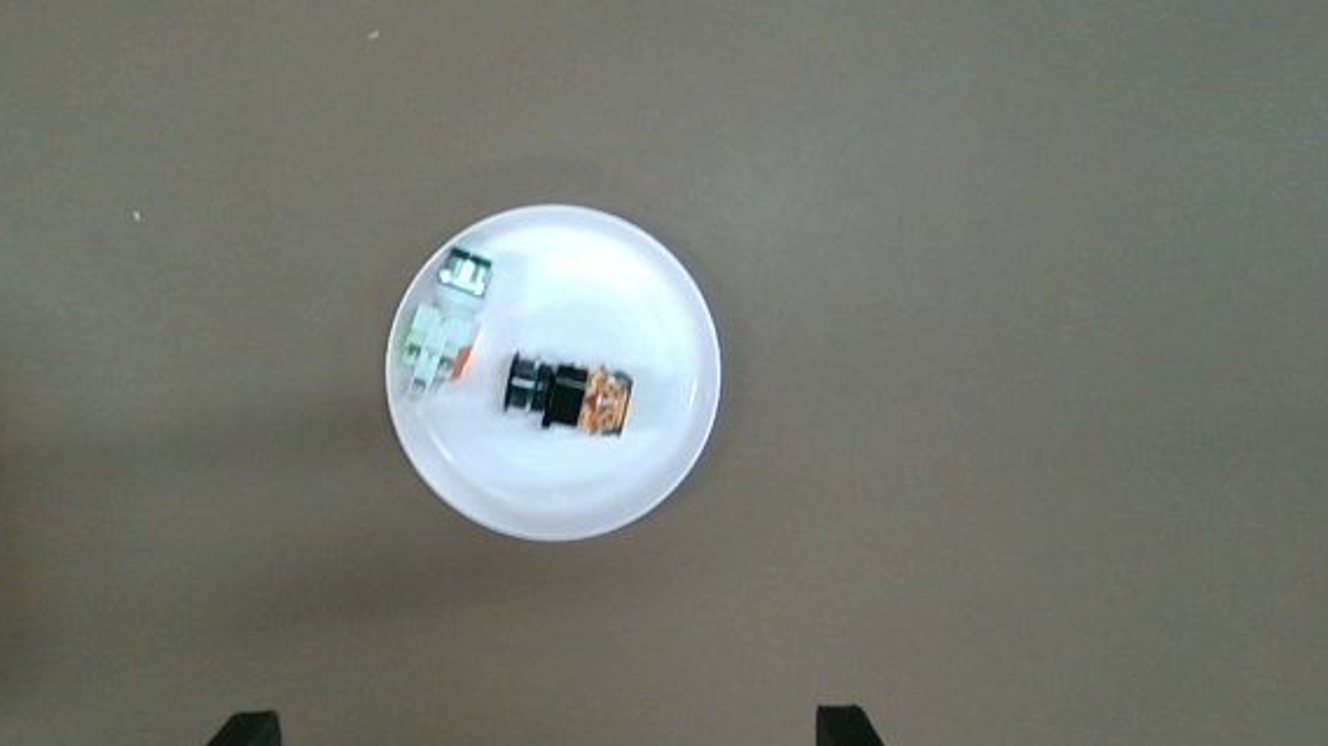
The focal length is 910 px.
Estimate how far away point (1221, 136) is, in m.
0.50
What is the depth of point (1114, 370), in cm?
51.5
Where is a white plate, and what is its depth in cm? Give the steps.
Position in the image: (585, 288)
Opposite edges: (552, 206), (552, 539)
Size in pixels = 539 - 206 = 333 px
Physical size ≈ 18.4 cm
Depth = focal length · physical size / size in pixels = 910 · 18.4 / 333 = 50.3 cm
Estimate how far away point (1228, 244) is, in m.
0.51
